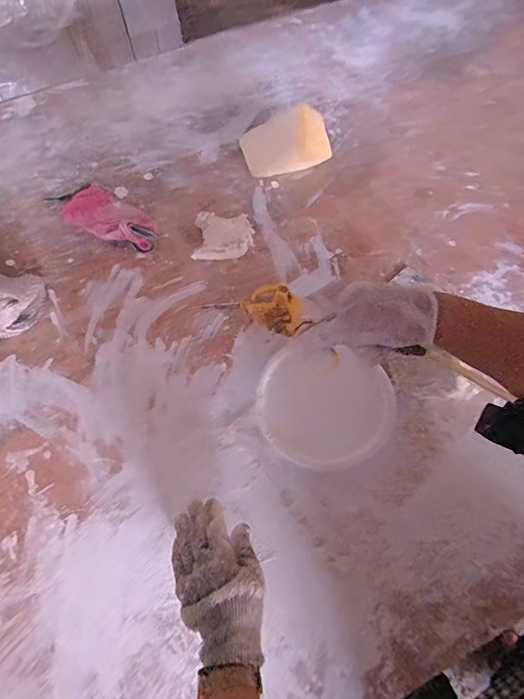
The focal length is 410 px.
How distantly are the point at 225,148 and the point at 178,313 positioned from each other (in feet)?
1.26

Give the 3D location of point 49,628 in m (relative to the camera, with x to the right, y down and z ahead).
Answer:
(-0.241, 0.316, 0.468)

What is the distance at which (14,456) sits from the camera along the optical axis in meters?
0.57

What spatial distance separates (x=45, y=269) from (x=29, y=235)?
92 millimetres

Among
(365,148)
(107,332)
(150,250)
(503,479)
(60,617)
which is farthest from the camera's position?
(365,148)

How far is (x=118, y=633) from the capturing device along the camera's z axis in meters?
0.47

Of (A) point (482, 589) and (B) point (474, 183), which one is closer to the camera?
(A) point (482, 589)

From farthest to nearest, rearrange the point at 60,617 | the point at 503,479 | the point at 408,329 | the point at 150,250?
1. the point at 150,250
2. the point at 503,479
3. the point at 60,617
4. the point at 408,329

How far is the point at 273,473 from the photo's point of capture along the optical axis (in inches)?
21.17

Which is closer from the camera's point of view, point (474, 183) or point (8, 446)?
point (8, 446)

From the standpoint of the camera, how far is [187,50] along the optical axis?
0.93 meters

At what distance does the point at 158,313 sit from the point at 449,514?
1.649 feet

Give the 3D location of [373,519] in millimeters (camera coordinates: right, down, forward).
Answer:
(138, 211, 513)

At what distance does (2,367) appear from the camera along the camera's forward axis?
632 mm

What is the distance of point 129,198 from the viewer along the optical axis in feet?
2.53

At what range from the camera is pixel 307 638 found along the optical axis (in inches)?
18.10

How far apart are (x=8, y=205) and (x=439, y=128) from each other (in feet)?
2.77

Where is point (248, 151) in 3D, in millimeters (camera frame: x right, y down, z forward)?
(-24, -360, 752)

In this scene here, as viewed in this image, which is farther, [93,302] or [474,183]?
[474,183]

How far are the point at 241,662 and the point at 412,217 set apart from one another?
686mm

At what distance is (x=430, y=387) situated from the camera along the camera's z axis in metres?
0.56

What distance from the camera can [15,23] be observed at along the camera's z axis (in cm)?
145.0

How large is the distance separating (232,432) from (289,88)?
0.79 m
